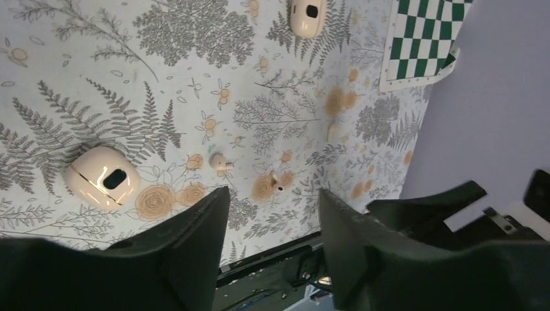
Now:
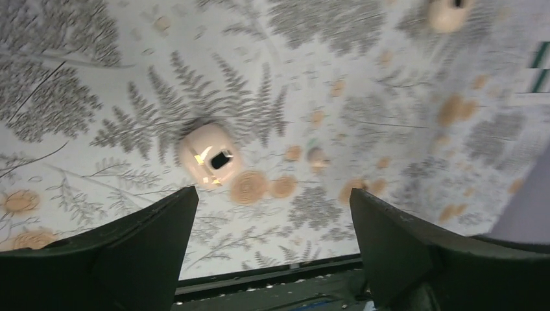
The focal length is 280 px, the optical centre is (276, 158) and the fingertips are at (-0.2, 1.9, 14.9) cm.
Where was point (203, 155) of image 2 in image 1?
[98, 179]
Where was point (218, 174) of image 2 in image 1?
[116, 194]
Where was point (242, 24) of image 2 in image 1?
[112, 49]
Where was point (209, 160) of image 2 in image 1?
[101, 182]
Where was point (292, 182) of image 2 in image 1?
[201, 189]
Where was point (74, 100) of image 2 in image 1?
out of view
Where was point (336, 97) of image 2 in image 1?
[224, 104]
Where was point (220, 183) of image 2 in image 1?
[119, 202]
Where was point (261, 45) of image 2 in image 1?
[136, 65]
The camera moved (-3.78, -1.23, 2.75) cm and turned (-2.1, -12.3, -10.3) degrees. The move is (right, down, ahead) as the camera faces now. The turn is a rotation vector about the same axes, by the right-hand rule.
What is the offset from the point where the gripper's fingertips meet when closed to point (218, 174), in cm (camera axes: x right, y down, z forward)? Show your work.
Same point in image 1: (116, 194)
Lens distortion: small, but the shift is too small to rely on once the turn is undone
Estimated depth ≈ 23.2 cm
Right of the camera = (x - centre x) * depth / focal length = (218 - 276) * 23.2 / 280 = -4.8 cm
Down from the camera = (y - centre y) * depth / focal length = (174 - 158) * 23.2 / 280 = 1.3 cm
Offset = (right, down, depth) - fingertips = (-4.8, 1.3, 23.2) - (-0.2, 1.9, 14.9) = (-4.6, -0.6, 8.3) cm
If I closed now, would that point be between the fingertips? no
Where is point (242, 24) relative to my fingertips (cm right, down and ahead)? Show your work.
Same point in image 1: (112, 49)
Lens distortion: small
Without the rotation = (112, 49) rotated by (2.1, 12.3, 10.3) degrees = (203, 26)
Shift in x = 203 - 242 = -39 px
Pixels from centre = 203 - 276 = -73 px
Depth = (focal length * move right - pixels from centre * move ahead) / shift = (280 * (-3.78) - (-73) * 2.75) / (-39) = (-1058.4 - (-200.75)) / (-39) = -857.65 / (-39) = 22.0 cm
Right of the camera = (x - centre x) * depth / focal length = (242 - 276) * 22.0 / 280 = -2.7 cm
Down from the camera = (y - centre y) * depth / focal length = (24 - 158) * 22.0 / 280 = -10.5 cm
Offset = (right, down, depth) - fingertips = (-2.7, -10.5, 22.0) - (-0.2, 1.9, 14.9) = (-2.5, -12.4, 7.1) cm
If I closed now, would that point be between the fingertips? no
